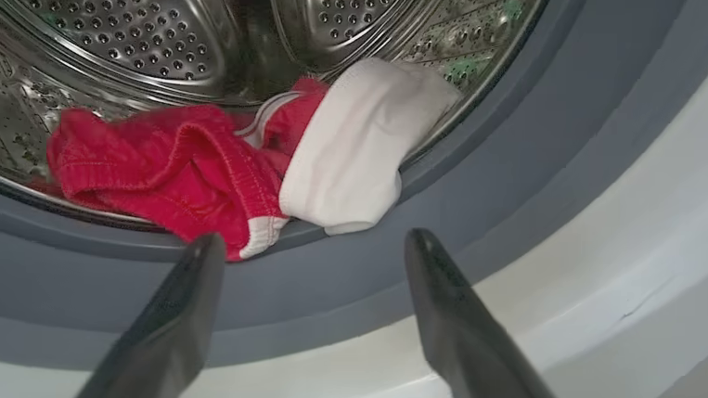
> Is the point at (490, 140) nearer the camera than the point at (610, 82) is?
Nope.
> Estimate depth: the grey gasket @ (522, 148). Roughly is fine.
The camera sees the grey gasket @ (522, 148) at a depth of 20 centimeters.
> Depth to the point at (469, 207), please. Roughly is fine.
The photo places the point at (469, 207) at a depth of 21 centimeters.
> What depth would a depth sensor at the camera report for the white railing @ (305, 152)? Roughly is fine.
I'd need a view that shows the white railing, and this one doesn't.
